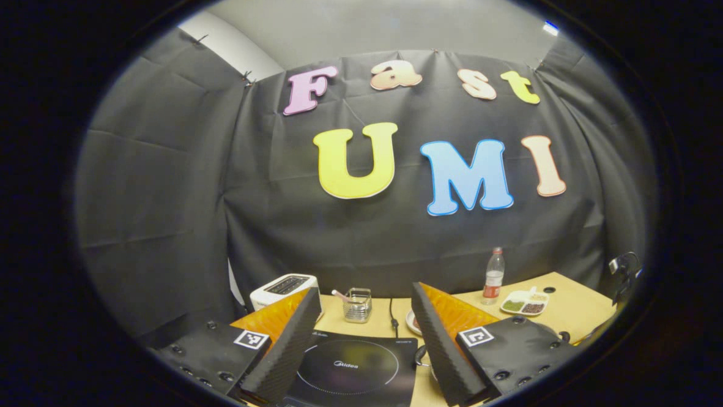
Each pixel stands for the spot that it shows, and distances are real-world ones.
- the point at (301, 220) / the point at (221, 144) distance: 680 millimeters
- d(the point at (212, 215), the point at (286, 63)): 2506 millimeters
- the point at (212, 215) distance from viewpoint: 724 millimeters
